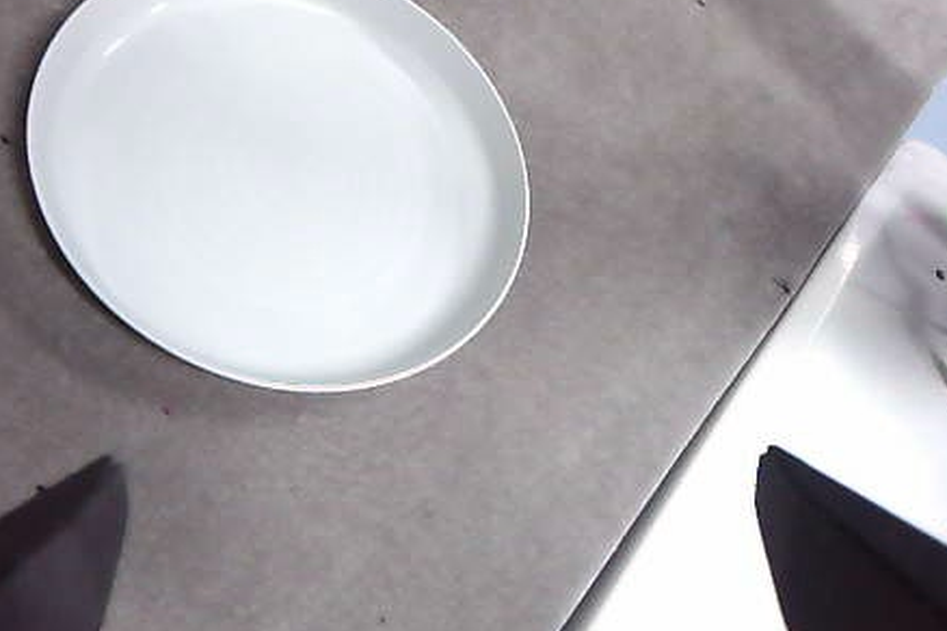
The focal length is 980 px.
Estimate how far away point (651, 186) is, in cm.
45.0
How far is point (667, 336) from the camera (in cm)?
41.6
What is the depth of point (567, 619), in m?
0.345
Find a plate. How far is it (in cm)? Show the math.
Location: (277, 165)
Edges: (31, 169), (524, 169)
Size in pixels = 524 - 31 = 493 px
Physical size ≈ 18.7 cm
Depth = focal length * physical size / size in pixels = 980 * 18.7 / 493 = 37.2 cm
